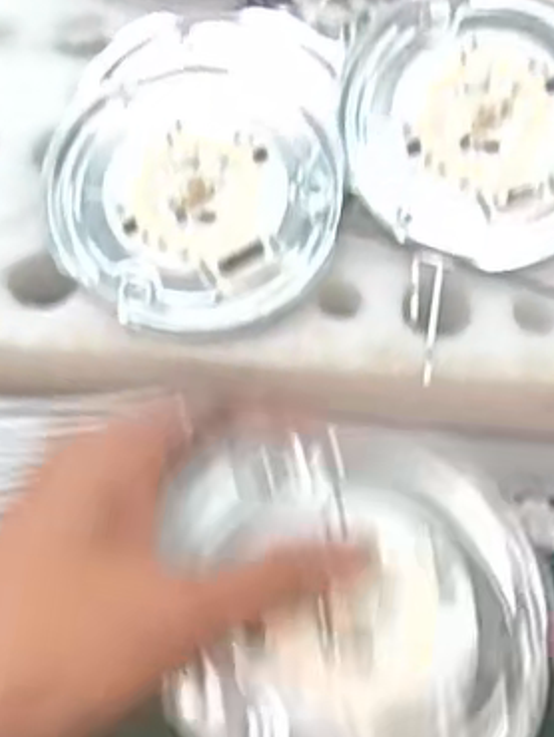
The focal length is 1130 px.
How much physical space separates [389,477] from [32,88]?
237mm

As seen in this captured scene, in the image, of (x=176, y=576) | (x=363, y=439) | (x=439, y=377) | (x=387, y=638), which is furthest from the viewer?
(x=439, y=377)

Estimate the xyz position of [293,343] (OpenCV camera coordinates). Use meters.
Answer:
(0.006, -0.008, 0.390)

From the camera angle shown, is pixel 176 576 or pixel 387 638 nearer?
pixel 176 576

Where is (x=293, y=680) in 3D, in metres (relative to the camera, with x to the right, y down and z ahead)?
(0.004, 0.076, 0.270)

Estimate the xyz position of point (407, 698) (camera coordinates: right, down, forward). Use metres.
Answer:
(0.032, 0.081, 0.271)

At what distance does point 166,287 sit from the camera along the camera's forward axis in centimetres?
39.3

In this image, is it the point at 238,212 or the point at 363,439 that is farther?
the point at 238,212

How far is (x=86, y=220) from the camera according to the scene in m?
0.402

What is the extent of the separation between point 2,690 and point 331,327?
0.203m

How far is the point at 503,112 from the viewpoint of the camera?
41.9 centimetres

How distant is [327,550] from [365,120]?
0.198m

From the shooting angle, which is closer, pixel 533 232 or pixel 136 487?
pixel 136 487

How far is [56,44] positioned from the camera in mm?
465

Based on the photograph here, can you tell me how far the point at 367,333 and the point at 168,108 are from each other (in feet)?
0.364

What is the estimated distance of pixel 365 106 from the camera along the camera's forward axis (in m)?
0.423

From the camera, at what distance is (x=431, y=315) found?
40.0 cm

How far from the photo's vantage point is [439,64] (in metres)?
0.424

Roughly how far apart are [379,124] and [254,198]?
0.184ft

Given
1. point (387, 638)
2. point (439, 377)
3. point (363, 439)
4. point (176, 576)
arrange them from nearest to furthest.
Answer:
point (176, 576) → point (387, 638) → point (363, 439) → point (439, 377)

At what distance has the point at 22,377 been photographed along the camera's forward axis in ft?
1.253

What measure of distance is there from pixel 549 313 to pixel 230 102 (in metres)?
0.138

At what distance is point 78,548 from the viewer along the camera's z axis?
24.5cm
